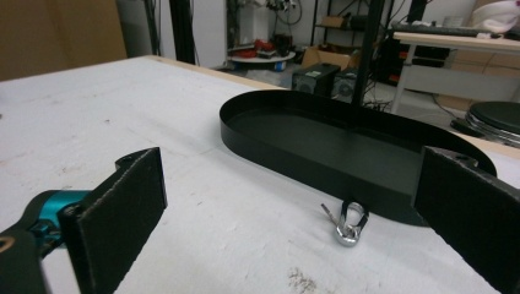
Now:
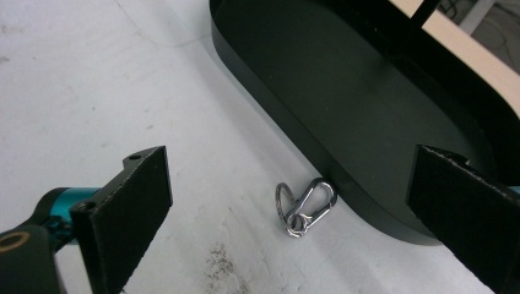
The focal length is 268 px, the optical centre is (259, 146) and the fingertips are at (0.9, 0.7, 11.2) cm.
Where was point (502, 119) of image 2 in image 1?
[452, 142]
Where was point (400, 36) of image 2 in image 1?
[349, 115]
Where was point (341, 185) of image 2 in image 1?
[365, 202]
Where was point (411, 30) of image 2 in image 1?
[354, 109]
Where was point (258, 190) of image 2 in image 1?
[304, 223]
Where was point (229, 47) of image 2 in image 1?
[244, 136]
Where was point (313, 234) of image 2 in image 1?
[366, 241]
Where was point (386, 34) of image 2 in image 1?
[341, 119]
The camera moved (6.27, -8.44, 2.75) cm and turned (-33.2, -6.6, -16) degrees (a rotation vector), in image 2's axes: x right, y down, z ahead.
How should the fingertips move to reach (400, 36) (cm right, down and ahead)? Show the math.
Same point in image 1: (349, 115)
Lens distortion: small
Without the rotation = (349, 115) rotated by (33.2, 6.6, 16) degrees = (447, -37)
Parallax in y = -37 - 36 = -73 px
Pixels from centre = -37 - 146 = -183 px
Depth = (focal length × move down - pixels from centre × move ahead) / parallax = (268 × (-8.44) - (-183) × 2.75) / (-73) = (-2261.92 - (-503.25)) / (-73) = -1758.67 / (-73) = 24.1 cm
Right of the camera ≈ 12.8 cm
Down from the camera ≈ -10.1 cm
Offset = (right, down, depth) - fingertips = (12.8, -10.1, 24.1) - (0.9, 0.7, 11.2) = (11.9, -10.8, 12.9) cm
If I closed now, would that point be between the fingertips? no
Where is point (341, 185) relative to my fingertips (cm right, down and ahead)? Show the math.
Same point in image 1: (365, 202)
Lens distortion: small
Without the rotation = (365, 202) rotated by (33.2, 6.6, 16) degrees = (407, 77)
Parallax in y = 77 - 185 = -108 px
Pixels from centre = 77 - 146 = -69 px
Depth = (focal length × move down - pixels from centre × move ahead) / parallax = (268 × (-8.44) - (-69) × 2.75) / (-108) = (-2261.92 - (-189.75)) / (-108) = -2072.17 / (-108) = 19.2 cm
Right of the camera = (x - centre x) × depth / focal length = (341 - 259) × 19.2 / 268 = 5.9 cm
Down from the camera = (y - centre y) × depth / focal length = (185 - 146) × 19.2 / 268 = 2.8 cm
Offset = (right, down, depth) - fingertips = (5.9, 2.8, 19.2) - (0.9, 0.7, 11.2) = (5.0, 2.1, 8.0) cm
If I closed now, would that point be between the fingertips? no
